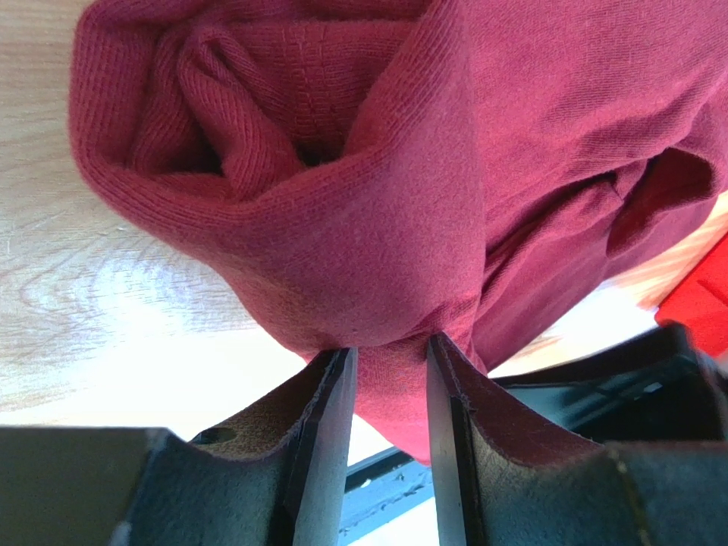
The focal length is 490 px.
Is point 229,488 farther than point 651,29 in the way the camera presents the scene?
No

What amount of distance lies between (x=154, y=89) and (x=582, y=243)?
0.607 ft

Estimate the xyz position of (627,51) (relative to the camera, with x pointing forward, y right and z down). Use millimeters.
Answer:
(123, 68, -57)

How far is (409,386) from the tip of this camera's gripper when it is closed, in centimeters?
2.5

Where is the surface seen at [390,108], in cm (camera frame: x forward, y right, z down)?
(9.0, 0.5, -3.0)

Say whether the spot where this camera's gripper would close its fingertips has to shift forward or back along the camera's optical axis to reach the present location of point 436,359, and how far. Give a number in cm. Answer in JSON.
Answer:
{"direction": "back", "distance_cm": 3.2}

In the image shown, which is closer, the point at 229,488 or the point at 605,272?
the point at 229,488

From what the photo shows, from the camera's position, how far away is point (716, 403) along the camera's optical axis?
197mm

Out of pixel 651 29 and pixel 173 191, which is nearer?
pixel 173 191

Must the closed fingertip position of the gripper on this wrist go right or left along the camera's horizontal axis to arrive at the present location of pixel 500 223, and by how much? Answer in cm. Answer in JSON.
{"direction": "right", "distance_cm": 3.9}

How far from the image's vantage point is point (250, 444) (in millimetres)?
68

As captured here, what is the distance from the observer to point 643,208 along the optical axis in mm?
193

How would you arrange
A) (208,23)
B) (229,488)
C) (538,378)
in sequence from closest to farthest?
(229,488), (208,23), (538,378)

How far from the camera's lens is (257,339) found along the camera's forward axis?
0.15 metres

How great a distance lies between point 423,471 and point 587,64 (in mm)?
328

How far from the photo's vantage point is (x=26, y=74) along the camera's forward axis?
0.248ft

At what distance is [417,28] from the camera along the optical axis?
0.09 meters

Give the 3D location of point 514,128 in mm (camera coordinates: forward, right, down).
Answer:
(134, 42, -40)

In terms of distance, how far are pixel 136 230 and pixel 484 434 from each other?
79 millimetres

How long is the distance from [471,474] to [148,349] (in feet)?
0.32

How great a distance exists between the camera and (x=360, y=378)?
0.15 metres

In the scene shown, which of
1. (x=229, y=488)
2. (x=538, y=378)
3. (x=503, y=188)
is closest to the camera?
(x=229, y=488)

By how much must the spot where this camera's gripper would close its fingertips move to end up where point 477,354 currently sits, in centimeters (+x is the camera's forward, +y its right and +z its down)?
(10.2, 5.1, 2.2)

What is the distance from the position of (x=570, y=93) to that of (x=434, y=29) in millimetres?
61

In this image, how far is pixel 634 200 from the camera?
19.6cm

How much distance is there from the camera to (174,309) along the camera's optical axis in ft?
0.41

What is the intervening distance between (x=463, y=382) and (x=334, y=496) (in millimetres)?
33
